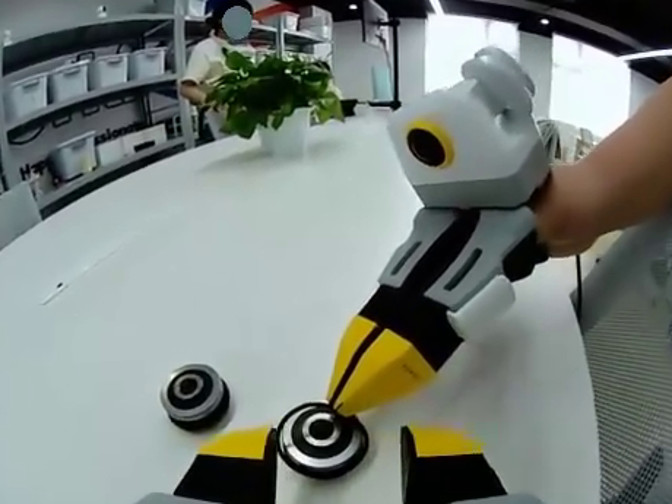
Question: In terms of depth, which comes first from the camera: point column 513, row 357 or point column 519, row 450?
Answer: Point column 519, row 450.

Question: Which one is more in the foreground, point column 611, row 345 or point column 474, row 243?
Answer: Point column 474, row 243.

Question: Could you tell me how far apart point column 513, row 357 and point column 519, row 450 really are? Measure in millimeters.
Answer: 78 mm.

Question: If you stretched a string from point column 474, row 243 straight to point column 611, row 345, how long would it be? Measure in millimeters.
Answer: 200 mm.

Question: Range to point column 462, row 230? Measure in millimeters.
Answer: 163 mm.

